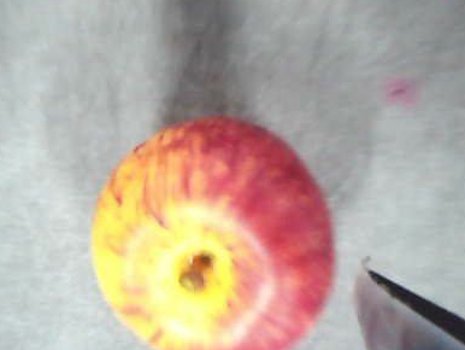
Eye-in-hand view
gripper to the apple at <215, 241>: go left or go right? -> Right.
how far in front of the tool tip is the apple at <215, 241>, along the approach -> 1.5cm.
